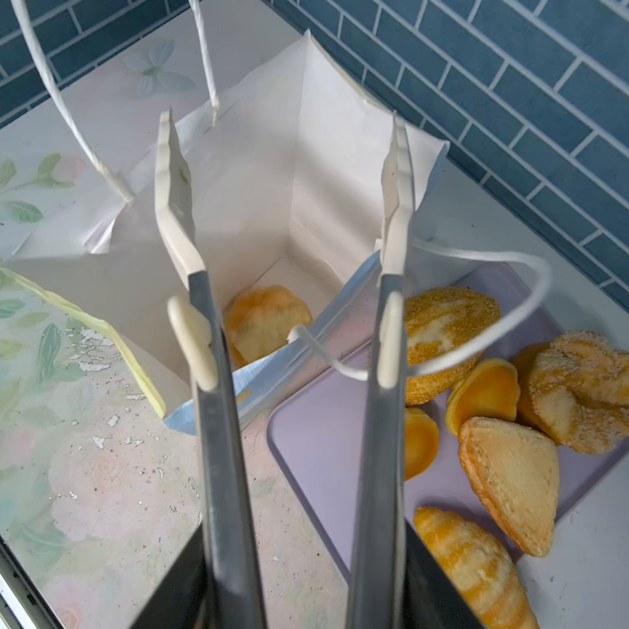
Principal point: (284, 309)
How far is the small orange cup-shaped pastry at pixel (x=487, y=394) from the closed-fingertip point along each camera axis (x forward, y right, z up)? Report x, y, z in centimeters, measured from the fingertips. (29.1, 20.6, -1.3)
